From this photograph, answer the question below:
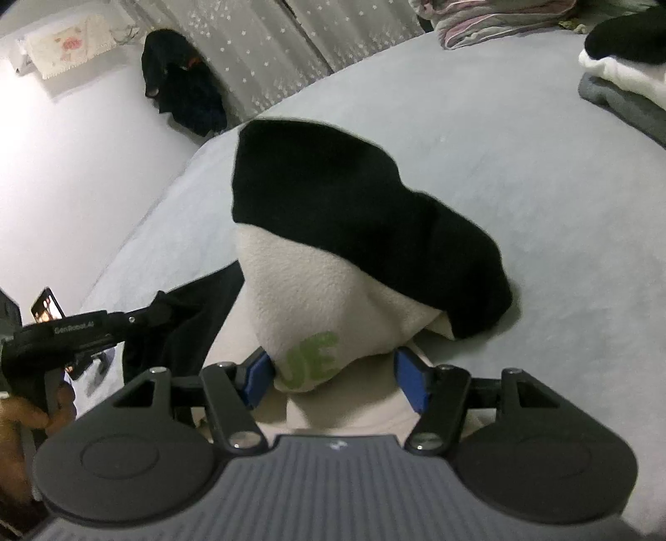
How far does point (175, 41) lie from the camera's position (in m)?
1.651

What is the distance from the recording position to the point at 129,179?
173.9 cm

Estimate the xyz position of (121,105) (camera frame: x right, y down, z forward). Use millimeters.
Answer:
(-1635, -1307, 1661)

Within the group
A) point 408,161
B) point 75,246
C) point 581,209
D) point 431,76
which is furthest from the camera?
point 75,246

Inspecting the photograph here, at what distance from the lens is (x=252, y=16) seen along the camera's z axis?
1.642 meters

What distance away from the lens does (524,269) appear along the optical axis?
15.9cm

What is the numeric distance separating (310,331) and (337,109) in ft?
2.121

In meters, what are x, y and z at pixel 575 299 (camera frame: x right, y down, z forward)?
(0.127, 0.012, 0.129)

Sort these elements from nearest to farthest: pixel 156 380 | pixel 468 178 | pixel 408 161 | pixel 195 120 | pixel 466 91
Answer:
1. pixel 156 380
2. pixel 468 178
3. pixel 408 161
4. pixel 466 91
5. pixel 195 120

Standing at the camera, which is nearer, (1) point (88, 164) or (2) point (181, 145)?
(1) point (88, 164)

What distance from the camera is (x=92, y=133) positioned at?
1.468 meters

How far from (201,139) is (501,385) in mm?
2837

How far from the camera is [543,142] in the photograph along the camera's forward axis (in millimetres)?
216

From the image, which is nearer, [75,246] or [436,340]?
[436,340]

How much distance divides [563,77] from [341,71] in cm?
107.1

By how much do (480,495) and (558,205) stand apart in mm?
202

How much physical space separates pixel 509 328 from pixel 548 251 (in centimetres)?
5.8

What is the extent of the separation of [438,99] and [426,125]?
9.5 centimetres

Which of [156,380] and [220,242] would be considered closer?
[156,380]

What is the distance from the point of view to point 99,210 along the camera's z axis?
1531 millimetres

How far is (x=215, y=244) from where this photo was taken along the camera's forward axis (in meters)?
0.446

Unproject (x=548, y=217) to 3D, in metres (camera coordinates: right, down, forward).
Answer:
(0.143, -0.040, 0.170)

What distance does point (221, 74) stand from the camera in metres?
2.021
